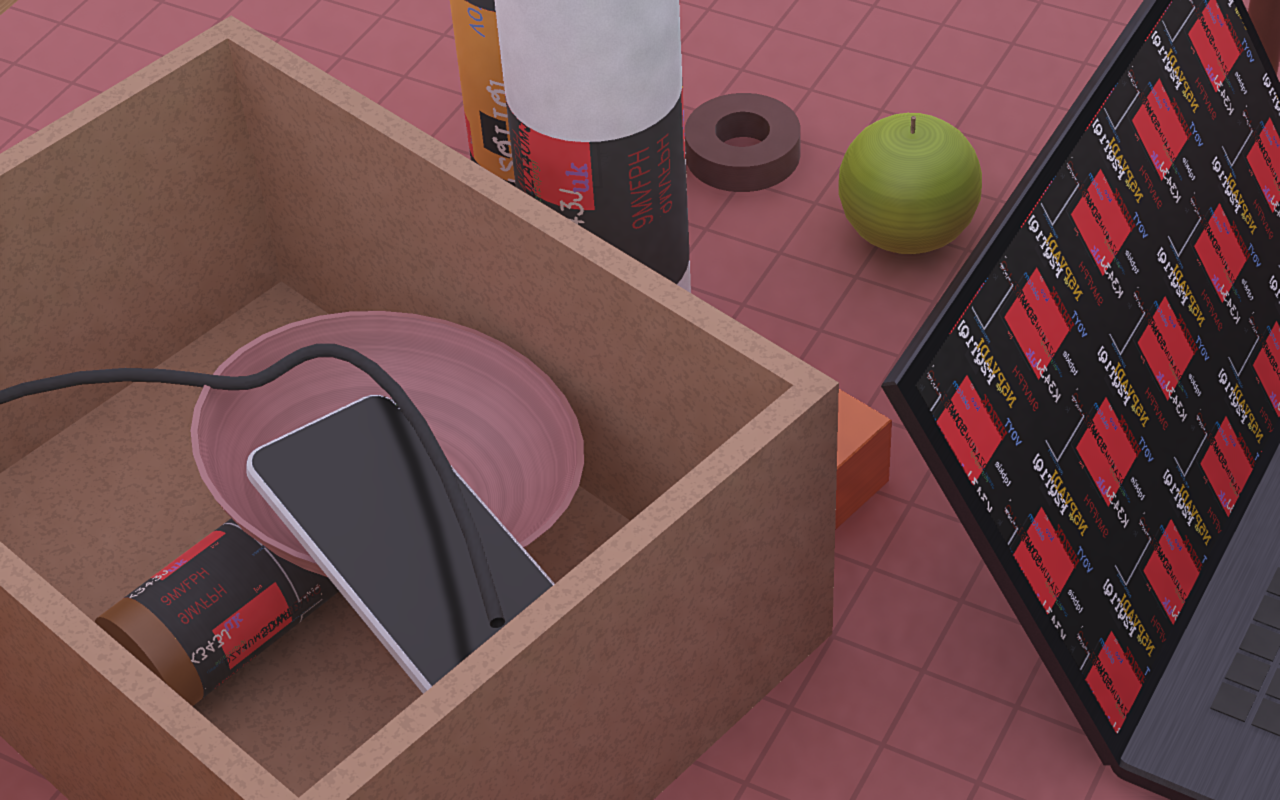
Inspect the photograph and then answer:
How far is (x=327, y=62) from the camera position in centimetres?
138.2

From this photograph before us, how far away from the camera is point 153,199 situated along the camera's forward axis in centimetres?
113.6

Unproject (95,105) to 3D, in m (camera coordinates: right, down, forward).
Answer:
(-0.265, -0.144, 1.087)

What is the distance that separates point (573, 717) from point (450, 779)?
7.0cm

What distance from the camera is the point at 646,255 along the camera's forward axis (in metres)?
1.135

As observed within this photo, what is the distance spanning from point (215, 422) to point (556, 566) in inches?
7.15

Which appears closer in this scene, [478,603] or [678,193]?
[478,603]

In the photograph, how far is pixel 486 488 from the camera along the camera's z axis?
1057mm

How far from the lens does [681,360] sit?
98.6 centimetres

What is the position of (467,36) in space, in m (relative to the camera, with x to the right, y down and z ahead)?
(-0.091, -0.192, 1.176)

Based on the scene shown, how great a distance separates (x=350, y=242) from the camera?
3.779 feet

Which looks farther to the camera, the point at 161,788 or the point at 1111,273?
the point at 1111,273

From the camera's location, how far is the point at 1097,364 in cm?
99.7

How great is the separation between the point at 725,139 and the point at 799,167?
50 millimetres

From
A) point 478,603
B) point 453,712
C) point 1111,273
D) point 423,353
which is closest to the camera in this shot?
point 453,712

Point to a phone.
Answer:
(393, 534)

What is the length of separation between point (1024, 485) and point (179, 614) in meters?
0.380

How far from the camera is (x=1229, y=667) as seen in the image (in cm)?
101.5
